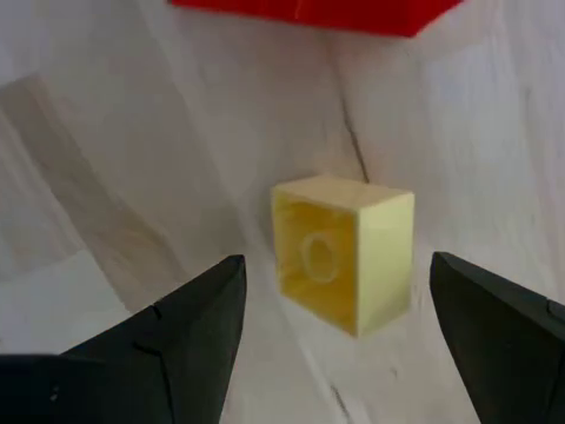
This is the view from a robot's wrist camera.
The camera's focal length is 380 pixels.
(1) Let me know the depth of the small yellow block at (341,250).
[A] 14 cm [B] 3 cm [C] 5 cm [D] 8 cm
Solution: [D]
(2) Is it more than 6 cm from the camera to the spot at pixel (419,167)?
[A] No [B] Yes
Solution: [B]
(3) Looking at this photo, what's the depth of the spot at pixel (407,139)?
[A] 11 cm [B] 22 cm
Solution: [A]
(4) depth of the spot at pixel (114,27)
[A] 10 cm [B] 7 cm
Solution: [A]
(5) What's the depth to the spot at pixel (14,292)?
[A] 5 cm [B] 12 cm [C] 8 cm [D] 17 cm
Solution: [B]
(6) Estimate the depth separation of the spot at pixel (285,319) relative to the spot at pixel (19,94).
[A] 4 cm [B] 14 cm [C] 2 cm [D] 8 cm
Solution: [C]
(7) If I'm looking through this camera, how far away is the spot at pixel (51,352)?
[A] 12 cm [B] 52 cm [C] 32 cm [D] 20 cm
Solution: [A]
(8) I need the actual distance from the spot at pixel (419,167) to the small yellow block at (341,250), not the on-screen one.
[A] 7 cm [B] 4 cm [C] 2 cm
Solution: [B]
